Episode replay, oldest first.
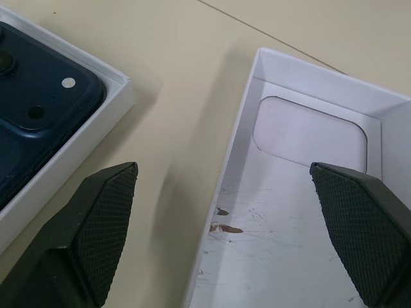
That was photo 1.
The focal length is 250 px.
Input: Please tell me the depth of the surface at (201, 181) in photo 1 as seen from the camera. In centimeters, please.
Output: 12.8 cm
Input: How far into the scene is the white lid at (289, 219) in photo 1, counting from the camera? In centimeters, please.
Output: 12.7 cm
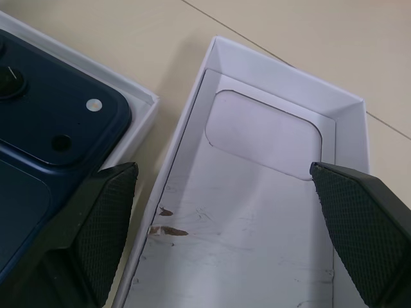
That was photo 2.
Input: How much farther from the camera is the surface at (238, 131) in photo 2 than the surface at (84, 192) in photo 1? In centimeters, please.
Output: 7.7 cm
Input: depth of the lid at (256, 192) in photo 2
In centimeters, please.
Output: 13.1 cm
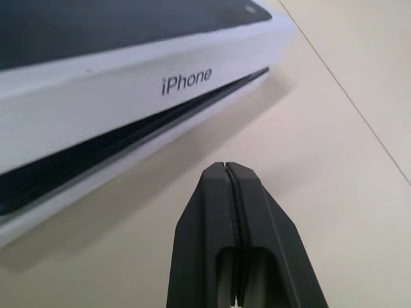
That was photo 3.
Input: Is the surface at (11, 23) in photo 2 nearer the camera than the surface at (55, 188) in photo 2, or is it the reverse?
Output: the surface at (55, 188) in photo 2
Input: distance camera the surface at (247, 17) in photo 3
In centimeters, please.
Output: 12.5 cm
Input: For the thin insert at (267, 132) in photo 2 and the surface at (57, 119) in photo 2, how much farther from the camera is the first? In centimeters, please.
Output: 5.4 cm
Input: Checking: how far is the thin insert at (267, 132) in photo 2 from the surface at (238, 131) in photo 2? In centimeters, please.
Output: 2.0 cm
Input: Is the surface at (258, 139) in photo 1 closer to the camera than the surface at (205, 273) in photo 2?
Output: no
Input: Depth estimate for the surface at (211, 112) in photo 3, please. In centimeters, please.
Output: 13.6 cm
